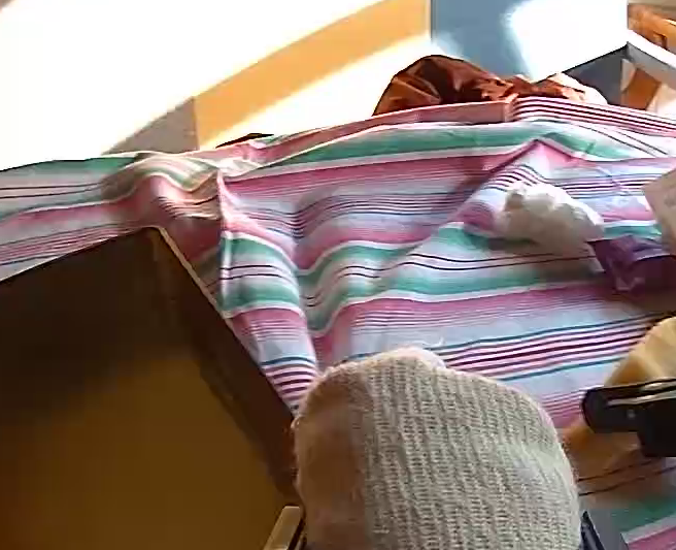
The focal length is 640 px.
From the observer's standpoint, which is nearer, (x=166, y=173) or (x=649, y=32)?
(x=166, y=173)

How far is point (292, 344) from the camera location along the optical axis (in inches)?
13.04

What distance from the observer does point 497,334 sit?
1.134 feet

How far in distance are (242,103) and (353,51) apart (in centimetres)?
19.6

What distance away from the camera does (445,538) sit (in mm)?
93

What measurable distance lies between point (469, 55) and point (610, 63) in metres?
0.28

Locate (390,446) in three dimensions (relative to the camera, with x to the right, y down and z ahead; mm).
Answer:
(8, 28, 102)

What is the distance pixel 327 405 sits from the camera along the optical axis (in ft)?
0.37

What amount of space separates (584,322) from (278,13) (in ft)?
2.57

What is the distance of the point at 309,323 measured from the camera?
1.250 ft

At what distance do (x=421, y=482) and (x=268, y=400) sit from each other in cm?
16.1

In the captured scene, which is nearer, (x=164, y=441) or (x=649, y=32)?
(x=164, y=441)

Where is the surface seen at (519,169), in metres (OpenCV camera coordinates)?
(0.143, -0.086, 0.490)

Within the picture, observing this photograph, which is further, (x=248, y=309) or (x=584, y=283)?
(x=584, y=283)

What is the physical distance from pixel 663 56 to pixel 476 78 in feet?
1.53

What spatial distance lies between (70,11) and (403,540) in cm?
104.7

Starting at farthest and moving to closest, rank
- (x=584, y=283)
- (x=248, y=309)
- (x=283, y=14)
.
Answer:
1. (x=283, y=14)
2. (x=584, y=283)
3. (x=248, y=309)

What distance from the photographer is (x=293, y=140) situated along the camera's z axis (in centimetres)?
62.5

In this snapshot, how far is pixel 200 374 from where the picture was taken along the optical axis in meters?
0.33

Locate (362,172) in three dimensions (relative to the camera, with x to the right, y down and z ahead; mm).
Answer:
(18, -80, 497)

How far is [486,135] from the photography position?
0.50 meters

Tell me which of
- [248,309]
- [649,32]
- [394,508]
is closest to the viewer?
[394,508]

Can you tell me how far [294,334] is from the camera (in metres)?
0.34
